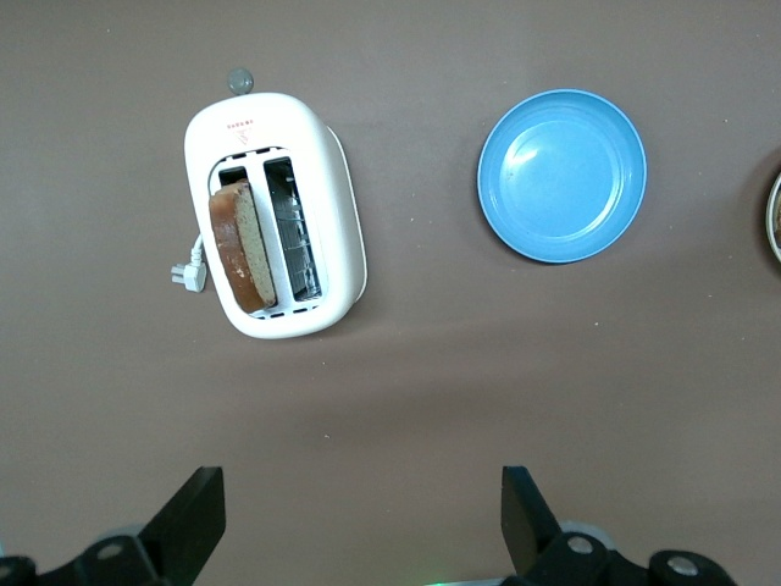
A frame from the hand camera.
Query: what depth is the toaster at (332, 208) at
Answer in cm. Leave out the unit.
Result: 42.9
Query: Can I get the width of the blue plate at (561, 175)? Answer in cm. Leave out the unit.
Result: 19.9
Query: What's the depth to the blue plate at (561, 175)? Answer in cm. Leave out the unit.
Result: 56.7
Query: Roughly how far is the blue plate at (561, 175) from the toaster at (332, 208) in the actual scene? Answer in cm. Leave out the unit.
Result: 29.9
